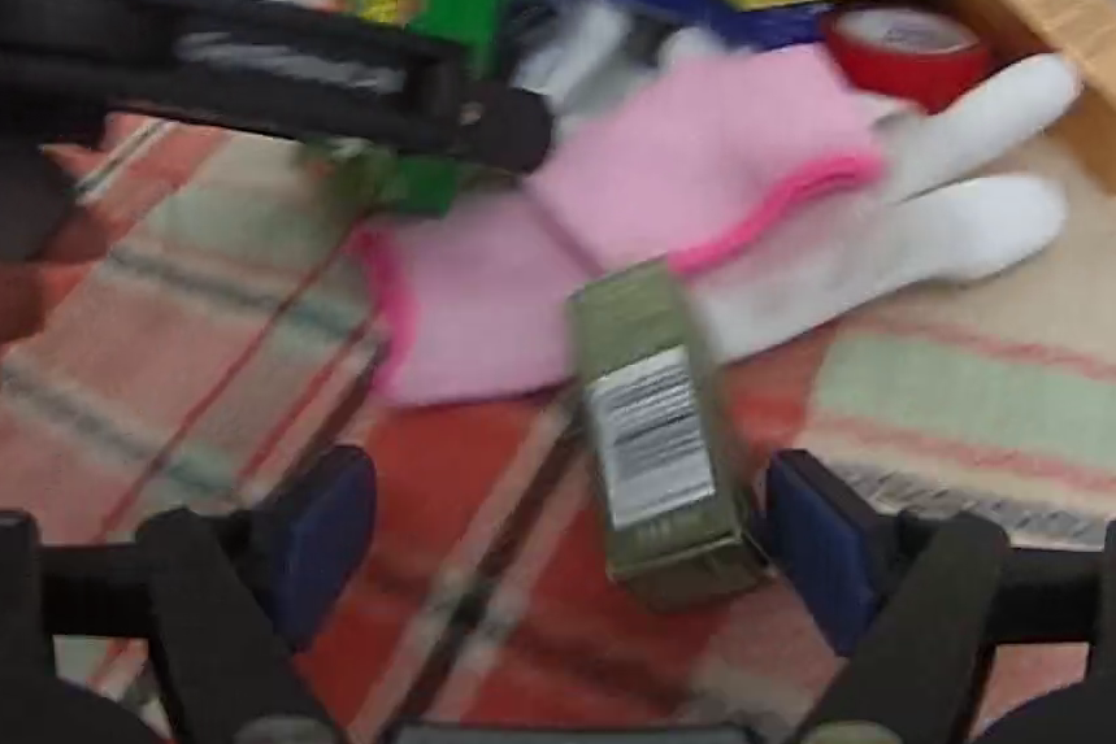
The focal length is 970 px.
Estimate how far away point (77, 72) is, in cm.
13.2
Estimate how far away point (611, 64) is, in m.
0.252
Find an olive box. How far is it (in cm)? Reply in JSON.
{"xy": [660, 440], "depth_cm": 15.0}
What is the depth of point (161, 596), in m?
0.075
